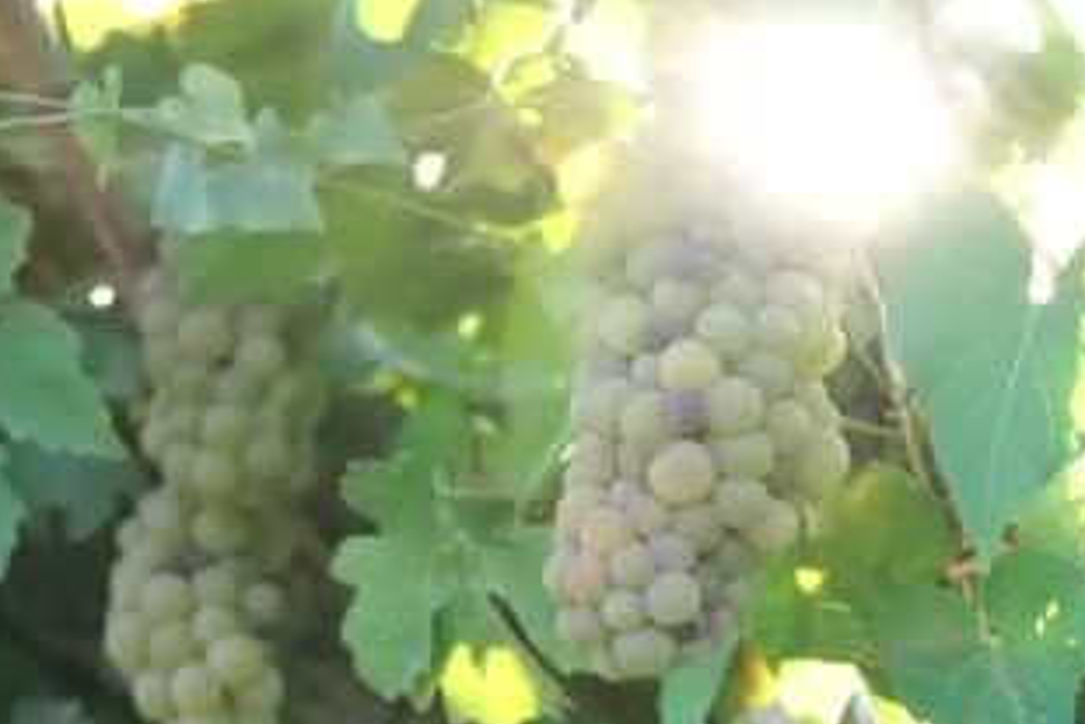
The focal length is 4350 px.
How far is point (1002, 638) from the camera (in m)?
1.397
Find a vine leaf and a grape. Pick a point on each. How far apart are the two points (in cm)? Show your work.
Vine leaf: at (1016, 351), depth ≈ 134.8 cm
Grape: at (684, 417), depth ≈ 136.6 cm
Difference across the image ≈ 10.6 cm
Depth difference = 136.6 − 134.8 = 1.8 cm
Total distance = √(difference across the image² + depth difference²) = √(10.6² + 1.8²) = 10.8 cm
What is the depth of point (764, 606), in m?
1.427
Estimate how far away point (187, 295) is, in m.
1.773
